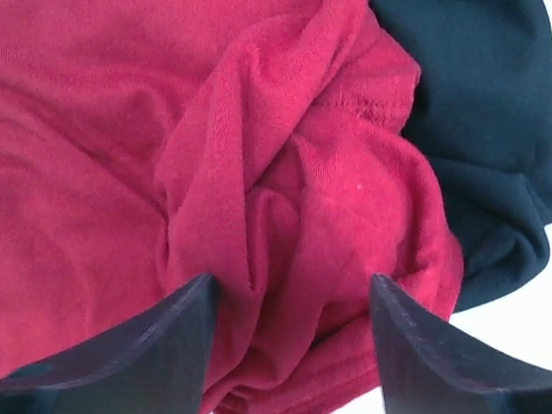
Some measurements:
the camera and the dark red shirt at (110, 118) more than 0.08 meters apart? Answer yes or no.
Yes.

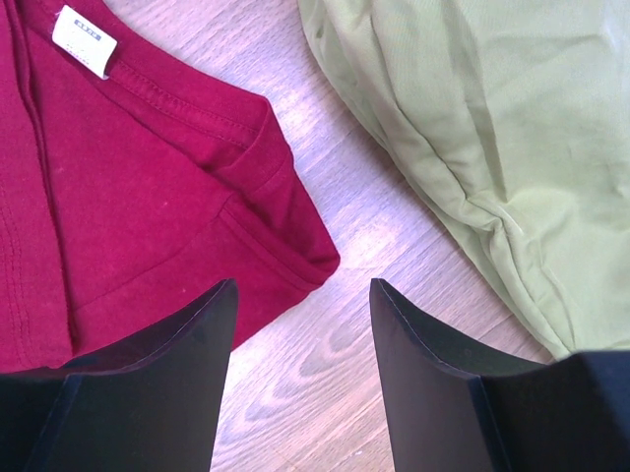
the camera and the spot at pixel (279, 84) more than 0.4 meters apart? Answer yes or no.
No.

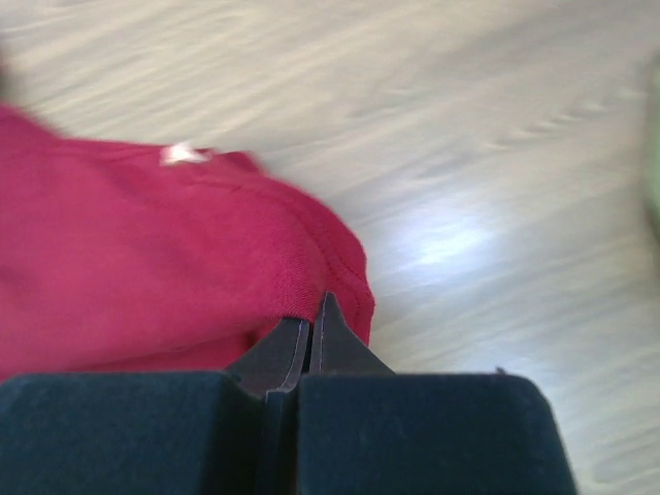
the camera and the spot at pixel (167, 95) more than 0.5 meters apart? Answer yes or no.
No.

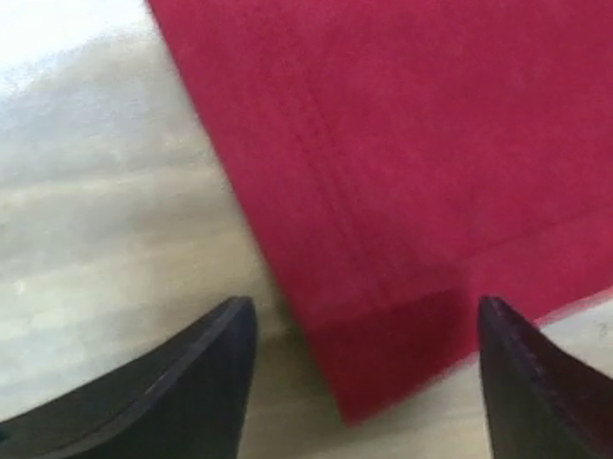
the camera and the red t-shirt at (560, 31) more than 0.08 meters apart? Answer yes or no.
Yes.

